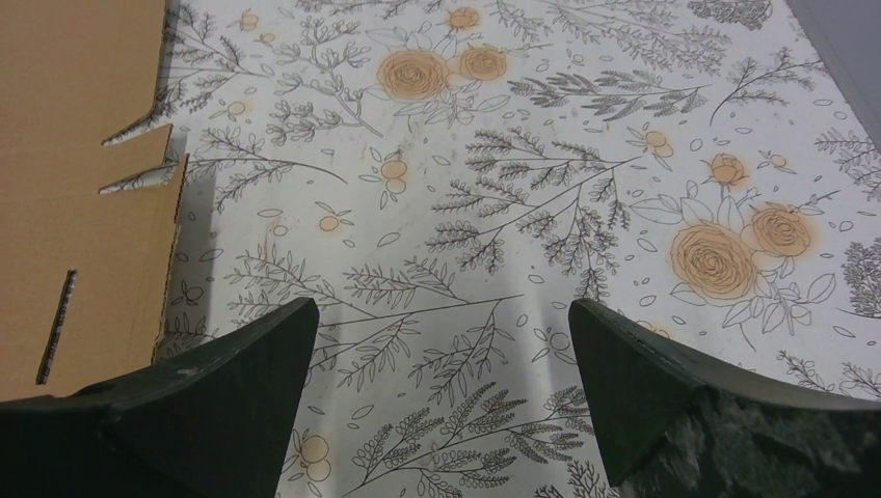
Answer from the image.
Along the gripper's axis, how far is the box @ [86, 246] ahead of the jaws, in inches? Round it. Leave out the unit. 2
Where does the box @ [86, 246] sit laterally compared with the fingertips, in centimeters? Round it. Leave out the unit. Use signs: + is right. -16
